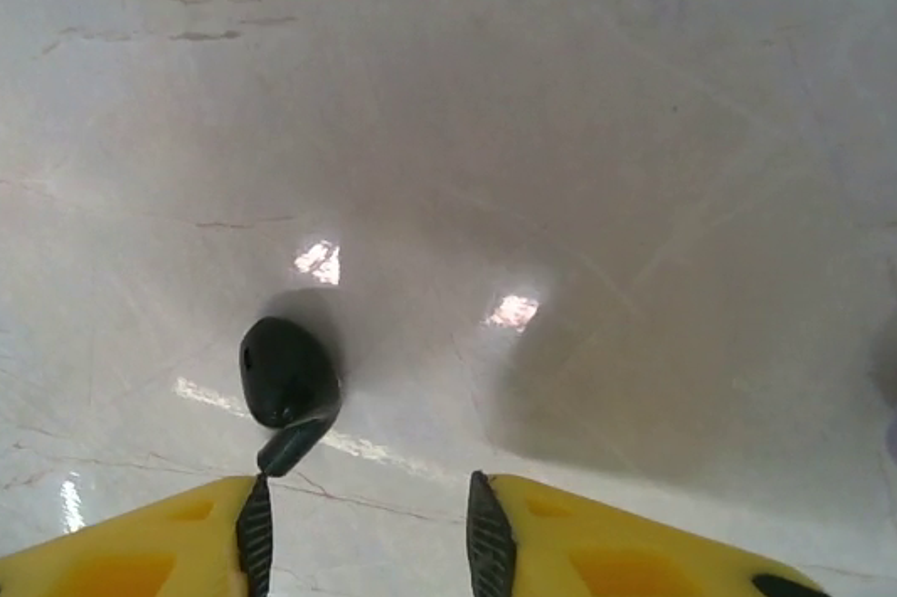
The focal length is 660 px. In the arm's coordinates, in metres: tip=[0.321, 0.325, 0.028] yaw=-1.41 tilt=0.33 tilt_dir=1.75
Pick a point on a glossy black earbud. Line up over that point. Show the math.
Glossy black earbud: pixel (288, 370)
Going straight down, the gripper lands at: (398, 436)
Error right in the image ≈ -0.015 m
Error up in the image ≈ 0.015 m
Image right, in the arm's axes = (cos(yaw), sin(yaw)) = (cos(-1.41), sin(-1.41)) = (0.160, -0.987)
Image up, in the arm's axes = (-sin(yaw), cos(yaw)) = (0.987, 0.160)
Move = error right · image right + error up · image up = -0.015 · (0.160, -0.987) + 0.015 · (0.987, 0.160) = (0.012, 0.017) m
Goal = tip + move = (0.321, 0.325) + (0.012, 0.017) = (0.333, 0.342) m
Distance to move = √(0.012² + 0.017²) = 0.021 m
Lined up before the move (within 0.02 m)? 0.021 ≥ 0.02, so no
